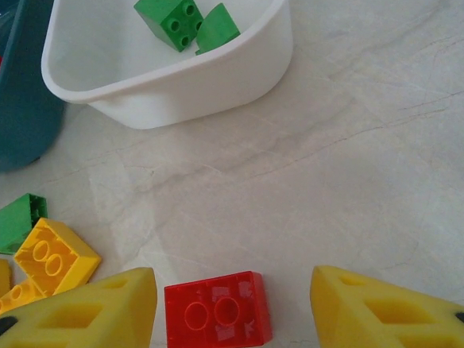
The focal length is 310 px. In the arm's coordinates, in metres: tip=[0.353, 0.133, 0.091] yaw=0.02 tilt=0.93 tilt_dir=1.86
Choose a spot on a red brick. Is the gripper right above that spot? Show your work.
Red brick: at (218, 312)
Spot straight below the gripper: (283, 293)
Error right in the picture ≈ -0.027 m
Error up in the picture ≈ -0.008 m
Picture right, in the arm's axes = (cos(yaw), sin(yaw)) = (cos(0.02), sin(0.02)) = (1.000, 0.020)
Picture up, in the arm's axes = (-sin(yaw), cos(yaw)) = (-0.020, 1.000)
Move = error right × picture right + error up × picture up = -0.027 × (1.000, 0.020) + (-0.008) × (-0.020, 1.000) = (-0.027, -0.009) m
Goal = tip + move = (0.353, 0.133) + (-0.027, -0.009) = (0.326, 0.124) m
Distance to move = √((-0.027)² + (-0.009)²) = 0.028 m
Lined up (within 0.02 m)? 0.028 ≥ 0.02, so no
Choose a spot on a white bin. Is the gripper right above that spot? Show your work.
White bin: at (215, 92)
Spot straight below the gripper: (283, 293)
Error right in the picture ≈ -0.024 m
Error up in the picture ≈ 0.108 m
Picture right, in the arm's axes = (cos(yaw), sin(yaw)) = (cos(0.02), sin(0.02)) = (1.000, 0.020)
Picture up, in the arm's axes = (-sin(yaw), cos(yaw)) = (-0.020, 1.000)
Move = error right × picture right + error up × picture up = -0.024 × (1.000, 0.020) + 0.108 × (-0.020, 1.000) = (-0.026, 0.108) m
Goal = tip + move = (0.353, 0.133) + (-0.026, 0.108) = (0.327, 0.241) m
Distance to move = √((-0.026)² + 0.108²) = 0.111 m
Lined up (within 0.02 m)? 0.111 ≥ 0.02, so no
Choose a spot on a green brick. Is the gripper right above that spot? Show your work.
Green brick: at (16, 222)
Spot straight below the gripper: (283, 293)
Error right in the picture ≈ -0.188 m
Error up in the picture ≈ 0.050 m
Picture right, in the arm's axes = (cos(yaw), sin(yaw)) = (cos(0.02), sin(0.02)) = (1.000, 0.020)
Picture up, in the arm's axes = (-sin(yaw), cos(yaw)) = (-0.020, 1.000)
Move = error right × picture right + error up × picture up = -0.188 × (1.000, 0.020) + 0.050 × (-0.020, 1.000) = (-0.189, 0.046) m
Goal = tip + move = (0.353, 0.133) + (-0.189, 0.046) = (0.164, 0.179) m
Distance to move = √((-0.189)² + 0.046²) = 0.195 m
Lined up (within 0.02 m)? 0.195 ≥ 0.02, so no
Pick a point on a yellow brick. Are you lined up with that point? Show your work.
Yellow brick: at (56, 253)
Spot straight below the gripper: (283, 293)
Error right in the picture ≈ -0.139 m
Error up in the picture ≈ 0.026 m
Picture right, in the arm's axes = (cos(yaw), sin(yaw)) = (cos(0.02), sin(0.02)) = (1.000, 0.020)
Picture up, in the arm's axes = (-sin(yaw), cos(yaw)) = (-0.020, 1.000)
Move = error right × picture right + error up × picture up = -0.139 × (1.000, 0.020) + 0.026 × (-0.020, 1.000) = (-0.140, 0.023) m
Goal = tip + move = (0.353, 0.133) + (-0.140, 0.023) = (0.213, 0.156) m
Distance to move = √((-0.140)² + 0.023²) = 0.142 m
Lined up (within 0.02 m)? 0.142 ≥ 0.02, so no
